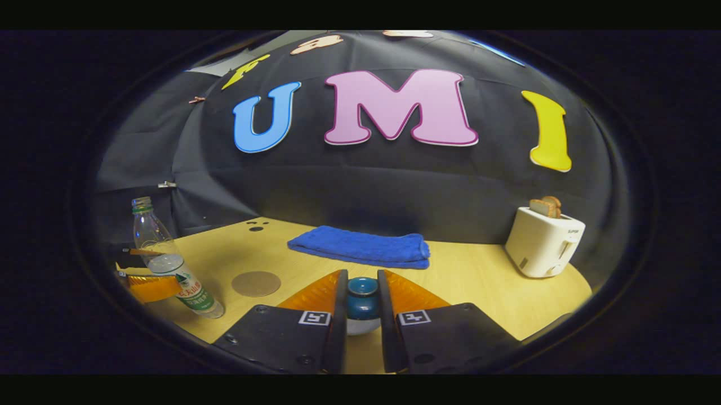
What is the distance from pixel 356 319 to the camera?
3.91 inches

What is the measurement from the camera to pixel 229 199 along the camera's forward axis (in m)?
0.56

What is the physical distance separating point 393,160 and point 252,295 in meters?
0.44

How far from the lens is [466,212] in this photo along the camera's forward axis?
0.38 m

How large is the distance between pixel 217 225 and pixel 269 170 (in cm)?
42.2

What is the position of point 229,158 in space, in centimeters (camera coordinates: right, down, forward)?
(-54.8, -27.0, 49.4)

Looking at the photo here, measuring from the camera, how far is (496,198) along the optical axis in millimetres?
326

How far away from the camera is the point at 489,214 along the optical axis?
13.89 inches

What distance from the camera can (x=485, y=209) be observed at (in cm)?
35.2

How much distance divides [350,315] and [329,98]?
0.50m

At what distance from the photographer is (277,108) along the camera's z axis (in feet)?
1.22

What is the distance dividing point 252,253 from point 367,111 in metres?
0.50

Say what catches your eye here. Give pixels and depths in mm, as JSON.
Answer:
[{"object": "teacup lid", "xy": [361, 292], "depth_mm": 112}, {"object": "coaster", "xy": [256, 283], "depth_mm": 254}, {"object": "table", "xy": [467, 275], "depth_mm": 286}]

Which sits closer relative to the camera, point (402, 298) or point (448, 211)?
point (402, 298)

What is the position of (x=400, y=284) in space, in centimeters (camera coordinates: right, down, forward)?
(2.9, 5.7, 11.3)

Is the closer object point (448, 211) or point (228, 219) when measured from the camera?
point (448, 211)

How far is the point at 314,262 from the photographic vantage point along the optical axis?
368 millimetres

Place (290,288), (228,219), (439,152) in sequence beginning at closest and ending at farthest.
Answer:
(290,288) → (439,152) → (228,219)
